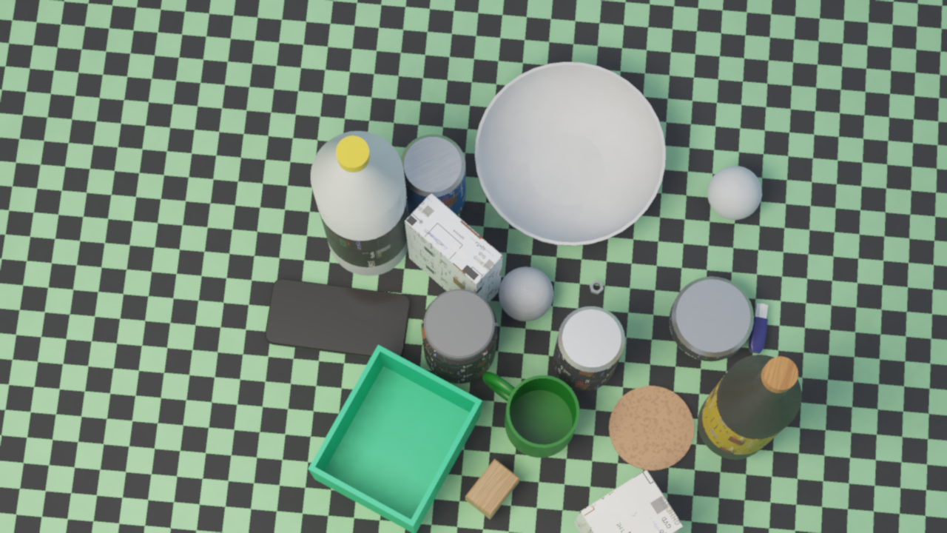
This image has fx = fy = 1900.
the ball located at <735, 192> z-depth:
1.97 meters
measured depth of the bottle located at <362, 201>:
1.76 meters
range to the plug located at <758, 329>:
1.99 meters
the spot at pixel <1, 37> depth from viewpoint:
2.07 meters
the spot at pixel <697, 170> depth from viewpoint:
2.04 meters
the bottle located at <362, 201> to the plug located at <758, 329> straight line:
0.48 meters
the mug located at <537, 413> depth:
1.97 meters
